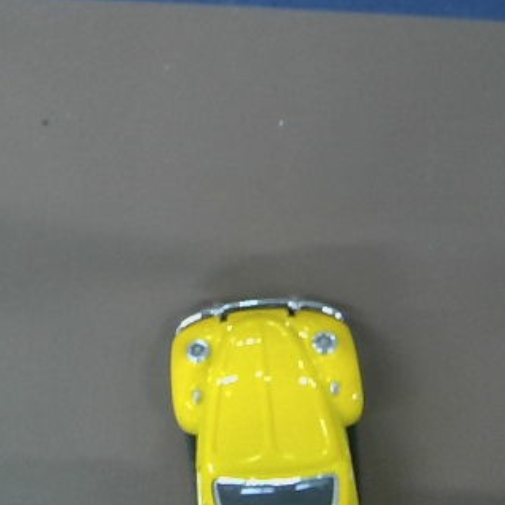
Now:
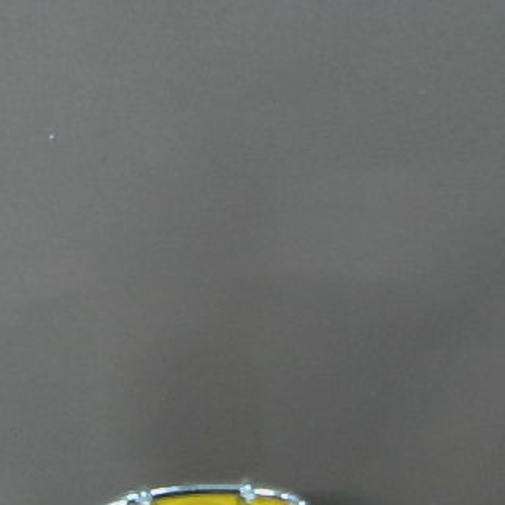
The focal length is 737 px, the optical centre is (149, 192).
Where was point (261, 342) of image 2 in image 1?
out of view
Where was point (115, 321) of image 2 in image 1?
out of view
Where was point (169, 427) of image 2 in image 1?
out of view
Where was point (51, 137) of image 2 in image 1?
out of view
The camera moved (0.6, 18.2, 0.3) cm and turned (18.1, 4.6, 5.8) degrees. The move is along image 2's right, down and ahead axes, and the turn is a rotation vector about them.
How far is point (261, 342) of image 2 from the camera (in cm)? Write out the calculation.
Same point in image 1: out of view, so can't triangulate
Depth by eye ≈ 17.9 cm
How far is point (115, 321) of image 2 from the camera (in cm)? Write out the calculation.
Same point in image 1: out of view, so can't triangulate
Depth by eye ≈ 17.9 cm
